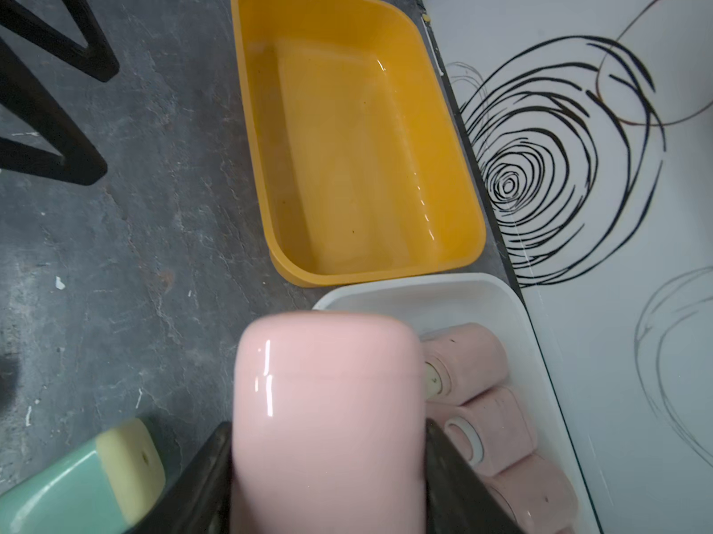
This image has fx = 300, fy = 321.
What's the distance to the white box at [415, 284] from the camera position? 289mm
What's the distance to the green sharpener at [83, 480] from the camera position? 156mm
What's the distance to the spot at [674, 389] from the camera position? 349mm
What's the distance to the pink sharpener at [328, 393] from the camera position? 78mm
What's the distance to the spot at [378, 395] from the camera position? 80mm
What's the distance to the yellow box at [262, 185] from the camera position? 256mm
